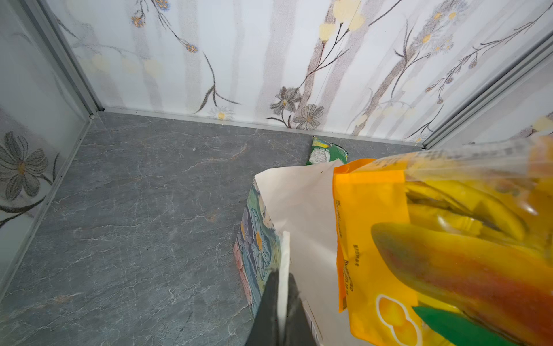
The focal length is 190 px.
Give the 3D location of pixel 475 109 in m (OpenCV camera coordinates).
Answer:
(0.709, -0.211, 0.708)

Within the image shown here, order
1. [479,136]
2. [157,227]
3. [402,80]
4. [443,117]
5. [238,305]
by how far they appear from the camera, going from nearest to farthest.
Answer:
[238,305] → [157,227] → [402,80] → [479,136] → [443,117]

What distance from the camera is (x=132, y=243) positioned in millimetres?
356

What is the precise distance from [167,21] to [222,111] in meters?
0.23

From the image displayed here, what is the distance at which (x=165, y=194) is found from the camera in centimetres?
41.8

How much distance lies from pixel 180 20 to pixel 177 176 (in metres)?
0.31

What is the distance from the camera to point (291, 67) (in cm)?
51.6

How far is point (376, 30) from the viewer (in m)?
0.48

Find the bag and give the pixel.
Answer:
[299,210]

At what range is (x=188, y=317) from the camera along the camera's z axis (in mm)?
325

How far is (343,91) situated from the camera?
605mm

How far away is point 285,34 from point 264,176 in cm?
39.7

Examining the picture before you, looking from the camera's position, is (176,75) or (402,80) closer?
(176,75)

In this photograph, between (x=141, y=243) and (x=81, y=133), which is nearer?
(x=141, y=243)

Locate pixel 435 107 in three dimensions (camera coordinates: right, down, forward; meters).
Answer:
(0.574, -0.223, 0.724)

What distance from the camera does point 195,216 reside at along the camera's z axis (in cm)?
41.2

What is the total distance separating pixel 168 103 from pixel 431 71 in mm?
788

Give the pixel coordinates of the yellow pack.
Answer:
[389,239]

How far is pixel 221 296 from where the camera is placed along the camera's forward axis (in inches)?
13.91
